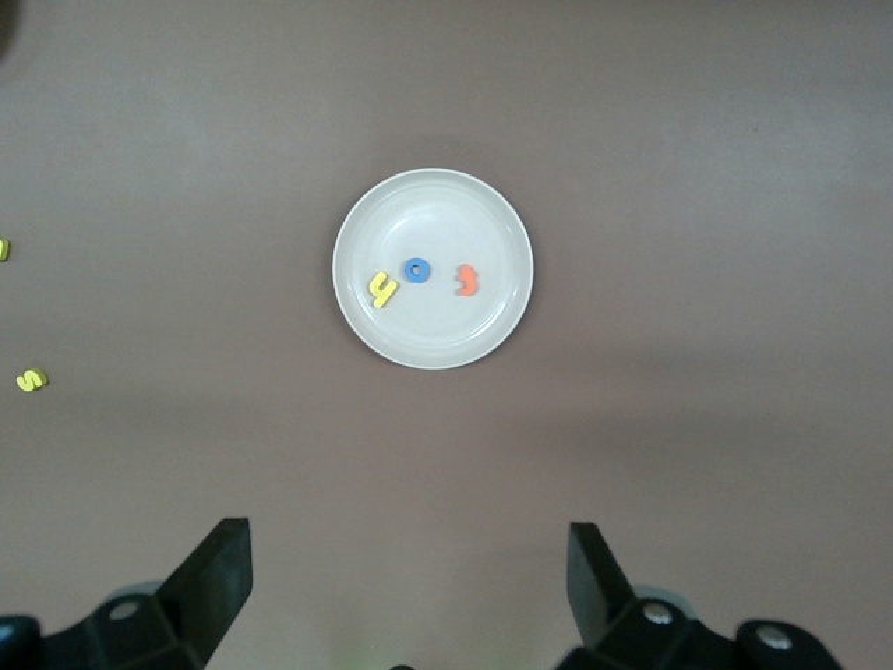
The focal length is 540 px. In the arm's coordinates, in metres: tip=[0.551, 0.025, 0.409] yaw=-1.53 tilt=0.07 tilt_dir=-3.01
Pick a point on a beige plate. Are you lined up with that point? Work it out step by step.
Beige plate: pixel (434, 341)
Spot straight below the gripper: (433, 323)
Error right in the picture ≈ 0.000 m
Error up in the picture ≈ -0.019 m
Picture right, in the arm's axes = (cos(yaw), sin(yaw)) = (cos(-1.53), sin(-1.53)) = (0.041, -0.999)
Picture up, in the arm's axes = (-sin(yaw), cos(yaw)) = (0.999, 0.041)
Move = error right * picture right + error up * picture up = 0.000 * (0.041, -0.999) + (-0.019) * (0.999, 0.041) = (-0.019, -0.001) m
New position = tip + move = (0.551, 0.025) + (-0.019, -0.001) = (0.532, 0.024) m
Length of the move = sqrt((-0.019)^2 + (-0.001)^2) = 0.019 m
Lined up (within 0.02 m)? 0.019 < 0.02, so yes
